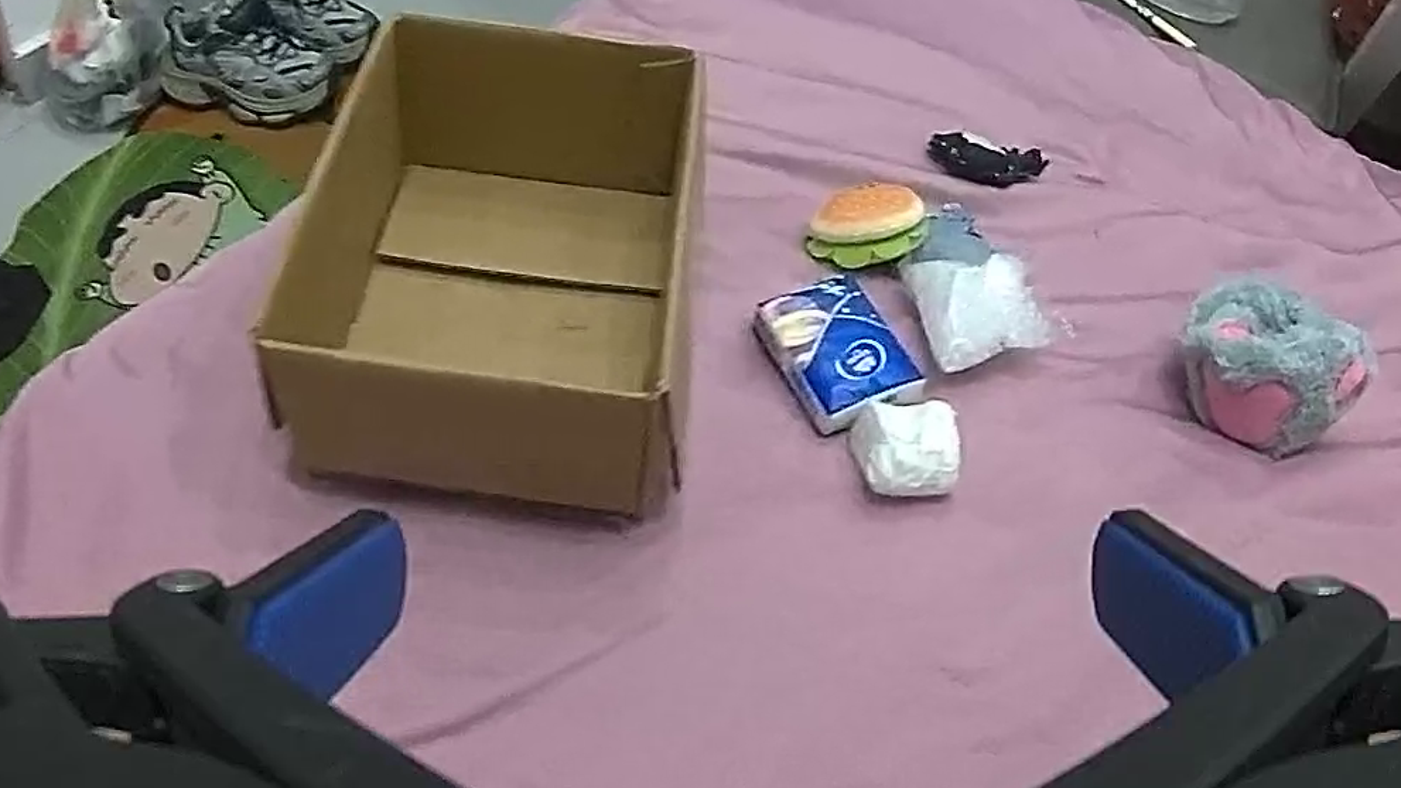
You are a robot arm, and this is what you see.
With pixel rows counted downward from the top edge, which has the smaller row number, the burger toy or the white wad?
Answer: the burger toy
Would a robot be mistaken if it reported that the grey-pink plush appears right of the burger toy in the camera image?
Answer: no
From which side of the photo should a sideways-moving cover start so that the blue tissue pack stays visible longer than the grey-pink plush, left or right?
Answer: right
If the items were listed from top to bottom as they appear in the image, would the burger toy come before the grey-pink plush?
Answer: yes
